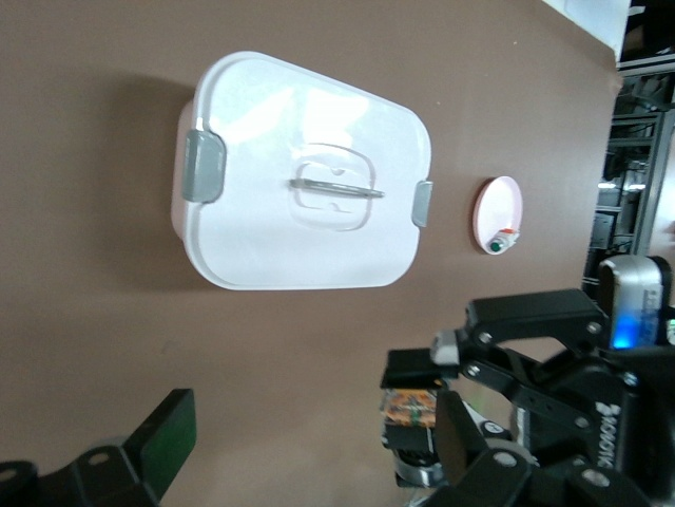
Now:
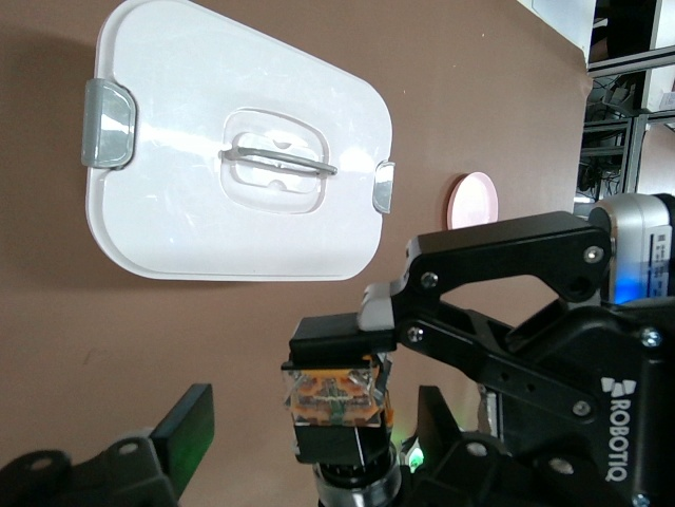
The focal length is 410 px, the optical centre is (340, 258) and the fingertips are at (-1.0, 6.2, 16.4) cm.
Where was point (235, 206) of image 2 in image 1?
[298, 227]
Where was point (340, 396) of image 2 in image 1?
[418, 406]
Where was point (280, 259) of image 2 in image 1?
[332, 270]
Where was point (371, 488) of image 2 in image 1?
[434, 467]
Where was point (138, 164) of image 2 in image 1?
[225, 197]
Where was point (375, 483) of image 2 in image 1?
[437, 464]
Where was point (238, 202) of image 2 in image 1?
[301, 223]
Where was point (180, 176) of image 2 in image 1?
[257, 205]
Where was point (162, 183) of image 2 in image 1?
[243, 211]
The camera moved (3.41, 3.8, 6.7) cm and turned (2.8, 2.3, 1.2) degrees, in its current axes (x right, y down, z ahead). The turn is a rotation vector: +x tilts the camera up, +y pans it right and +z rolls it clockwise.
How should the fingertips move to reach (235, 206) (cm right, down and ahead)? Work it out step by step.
Same point in image 1: (298, 227)
Lens distortion: small
With the camera's turn undone = (298, 227) rotated by (-2.8, -2.3, -1.2) degrees = (281, 248)
Disparity in x = 281 - 235 = 46 px
Pixels from centre = 281 - 340 = -59 px
Depth = (focal length * move right - pixels from centre * move ahead) / disparity = (410 * 3.41 - (-59) * 6.7) / 46 = (1398.1 - (-395.3)) / 46 = 1793.4 / 46 = 39.0 cm
Right of the camera = (x - centre x) * depth / focal length = (235 - 340) * 39.0 / 410 = -10.0 cm
Down from the camera = (y - centre y) * depth / focal length = (206 - 258) * 39.0 / 410 = -4.9 cm
Offset = (right, down, depth) - fingertips = (-10.0, -4.9, 39.0) - (-1.0, 6.2, 16.4) = (-9.0, -11.1, 22.6) cm
Is that point where the fingertips would close? no
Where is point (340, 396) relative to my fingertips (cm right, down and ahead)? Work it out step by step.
Same point in image 1: (418, 406)
Lens distortion: small
With the camera's turn undone = (418, 406) rotated by (-2.8, -2.3, -1.2) degrees = (406, 426)
Disparity in x = 406 - 340 = 66 px
Pixels from centre = 406 - 340 = 66 px
Depth = (focal length * move right - pixels from centre * move ahead) / disparity = (410 * 3.41 - 66 * 6.7) / 66 = (1398.1 - 442.2) / 66 = 955.9 / 66 = 14.5 cm
Right of the camera = (x - centre x) * depth / focal length = (340 - 340) * 14.5 / 410 = 0.0 cm
Down from the camera = (y - centre y) * depth / focal length = (396 - 258) * 14.5 / 410 = 4.9 cm
Offset = (right, down, depth) - fingertips = (0.0, 4.9, 14.5) - (-1.0, 6.2, 16.4) = (1.0, -1.3, -1.9) cm
Is that point where the fingertips would close? maybe
